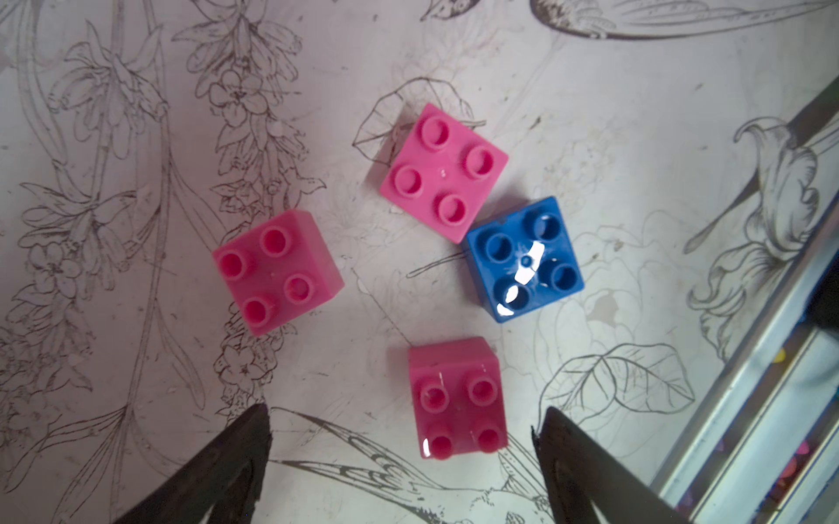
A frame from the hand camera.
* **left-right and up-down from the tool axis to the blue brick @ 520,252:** Right 1.5 inches and up 1.8 inches.
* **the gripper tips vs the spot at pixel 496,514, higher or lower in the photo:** Higher.
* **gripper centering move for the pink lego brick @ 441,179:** Right 0.4 inches and up 2.6 inches.
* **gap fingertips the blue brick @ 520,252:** 2.5 inches.
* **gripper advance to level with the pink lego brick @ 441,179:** 1.3 inches.
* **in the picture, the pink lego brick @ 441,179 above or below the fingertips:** Above.
